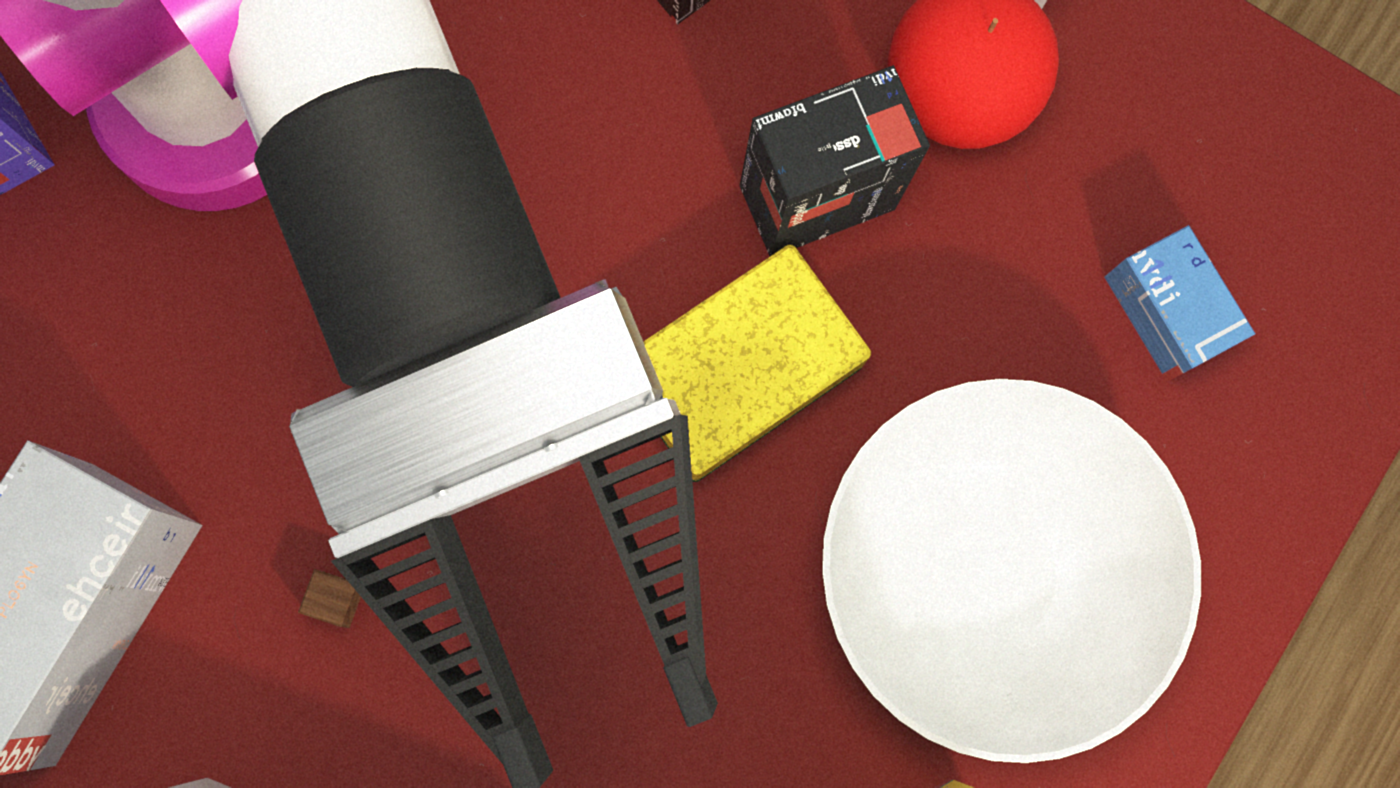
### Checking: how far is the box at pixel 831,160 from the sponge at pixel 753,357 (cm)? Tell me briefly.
approx 10.3 cm

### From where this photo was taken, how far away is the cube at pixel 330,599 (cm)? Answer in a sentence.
It's roughly 66.8 cm from the lens.

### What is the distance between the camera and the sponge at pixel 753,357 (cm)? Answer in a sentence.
I'd estimate 68.6 cm.

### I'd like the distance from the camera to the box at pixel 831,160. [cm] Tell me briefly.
Around 63.9 cm.

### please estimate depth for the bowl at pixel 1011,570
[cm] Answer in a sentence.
I'd estimate 69.9 cm.

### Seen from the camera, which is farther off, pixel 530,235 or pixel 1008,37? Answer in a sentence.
The farther one is pixel 1008,37.

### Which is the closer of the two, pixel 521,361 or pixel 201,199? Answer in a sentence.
Pixel 521,361 is nearer.

